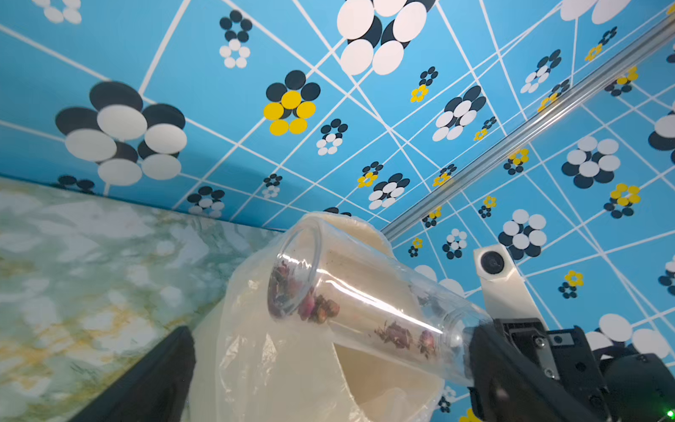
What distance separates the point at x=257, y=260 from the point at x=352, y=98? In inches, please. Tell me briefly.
Looks like 12.6 inches.
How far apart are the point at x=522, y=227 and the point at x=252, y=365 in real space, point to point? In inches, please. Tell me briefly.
It's about 28.2 inches.
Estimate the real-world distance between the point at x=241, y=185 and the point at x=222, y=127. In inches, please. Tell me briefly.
roughly 5.6 inches
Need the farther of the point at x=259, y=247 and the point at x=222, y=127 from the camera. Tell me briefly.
The point at x=259, y=247, by depth.
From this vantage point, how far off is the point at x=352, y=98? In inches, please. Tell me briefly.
Maybe 19.1 inches.
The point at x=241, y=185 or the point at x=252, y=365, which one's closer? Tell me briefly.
It's the point at x=252, y=365.
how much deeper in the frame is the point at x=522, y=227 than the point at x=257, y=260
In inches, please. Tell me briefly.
The point at x=522, y=227 sits 17.3 inches further back.
